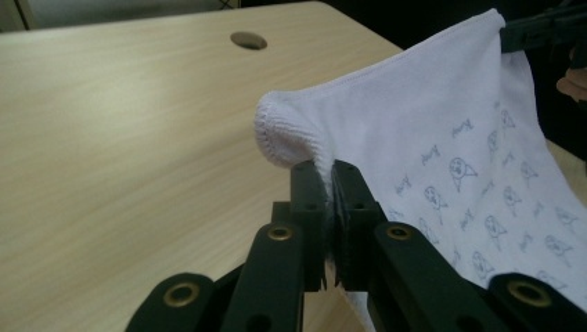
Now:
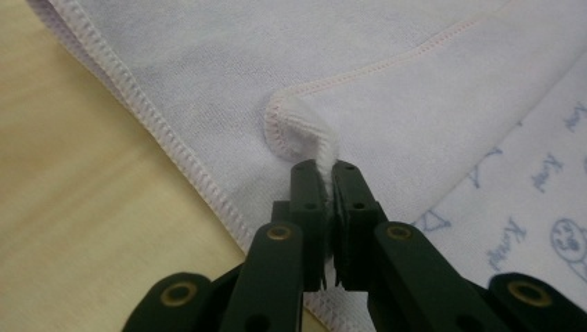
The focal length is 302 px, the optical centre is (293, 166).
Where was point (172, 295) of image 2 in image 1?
on the gripper
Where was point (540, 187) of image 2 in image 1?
out of view
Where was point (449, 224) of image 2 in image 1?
out of view
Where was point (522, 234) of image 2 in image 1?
out of view
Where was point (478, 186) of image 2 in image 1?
out of view
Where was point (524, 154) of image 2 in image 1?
out of view
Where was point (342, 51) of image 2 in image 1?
hidden
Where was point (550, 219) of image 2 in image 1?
out of view
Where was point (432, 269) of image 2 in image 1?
on the gripper
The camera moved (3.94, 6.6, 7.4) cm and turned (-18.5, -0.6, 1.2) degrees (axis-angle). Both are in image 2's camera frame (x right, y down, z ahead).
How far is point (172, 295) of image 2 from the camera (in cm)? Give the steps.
Match in image 1: it moves with the camera, so can't triangulate
Depth by eye ≈ 5.7 cm
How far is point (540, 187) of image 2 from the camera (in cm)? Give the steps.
Match in image 1: out of view, so can't triangulate
Depth by eye ≈ 16.9 cm
